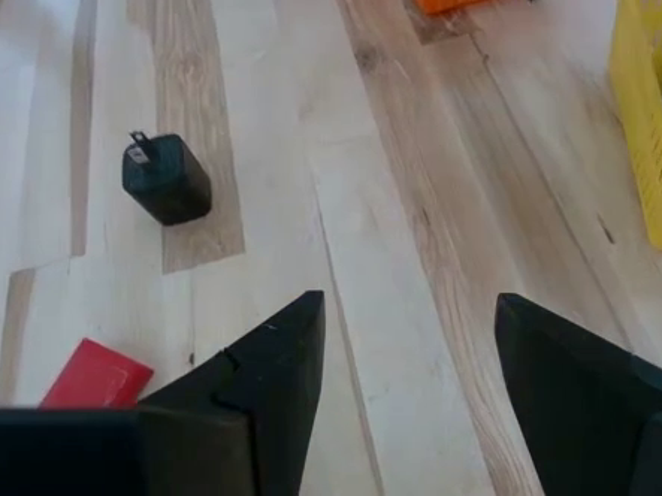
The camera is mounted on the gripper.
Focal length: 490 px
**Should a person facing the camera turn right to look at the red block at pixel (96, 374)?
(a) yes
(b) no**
(a) yes

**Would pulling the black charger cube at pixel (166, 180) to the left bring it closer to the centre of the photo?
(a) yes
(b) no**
(b) no

